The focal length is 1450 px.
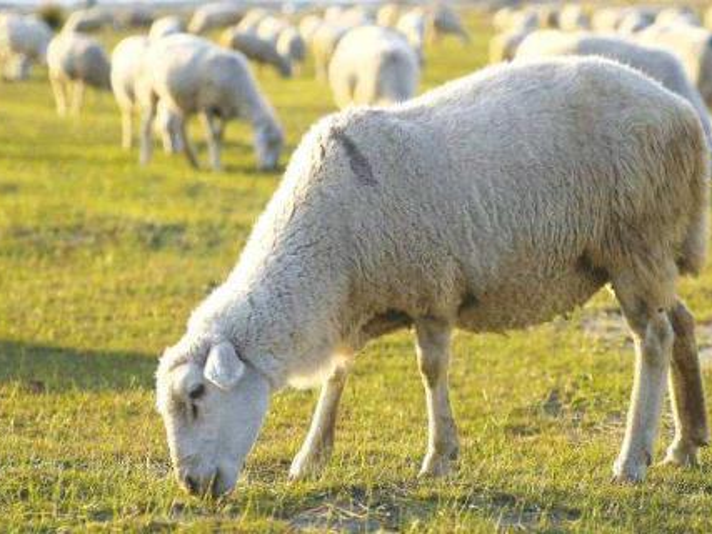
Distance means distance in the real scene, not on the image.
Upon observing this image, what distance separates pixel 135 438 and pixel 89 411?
3.10 feet

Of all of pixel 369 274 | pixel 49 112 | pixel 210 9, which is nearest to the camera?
pixel 369 274

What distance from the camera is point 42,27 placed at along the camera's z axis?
148 feet

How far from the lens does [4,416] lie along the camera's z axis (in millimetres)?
9132

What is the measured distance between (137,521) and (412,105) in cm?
251

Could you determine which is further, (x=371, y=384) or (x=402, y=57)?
(x=402, y=57)

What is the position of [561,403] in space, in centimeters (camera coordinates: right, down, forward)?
(135, 90, 952)

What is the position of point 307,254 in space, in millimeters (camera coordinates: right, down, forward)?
(-220, -57, 6677)

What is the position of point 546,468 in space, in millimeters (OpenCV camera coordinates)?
(988, 1046, 7507)

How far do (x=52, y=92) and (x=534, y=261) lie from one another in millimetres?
32686

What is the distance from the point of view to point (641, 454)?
7.32 meters

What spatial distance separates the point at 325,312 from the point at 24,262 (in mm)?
8596

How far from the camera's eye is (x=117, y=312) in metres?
12.5

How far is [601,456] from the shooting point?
26.1 ft

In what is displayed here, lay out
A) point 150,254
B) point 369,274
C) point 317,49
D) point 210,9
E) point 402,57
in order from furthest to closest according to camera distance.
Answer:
point 210,9
point 317,49
point 402,57
point 150,254
point 369,274

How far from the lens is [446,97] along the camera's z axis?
290 inches

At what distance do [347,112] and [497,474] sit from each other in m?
1.95

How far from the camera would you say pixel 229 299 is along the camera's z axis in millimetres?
6557

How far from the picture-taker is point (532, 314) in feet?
23.8

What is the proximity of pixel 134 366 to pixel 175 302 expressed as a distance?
7.01 ft

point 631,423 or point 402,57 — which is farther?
point 402,57

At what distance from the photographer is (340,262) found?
22.0 feet

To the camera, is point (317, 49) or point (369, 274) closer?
point (369, 274)
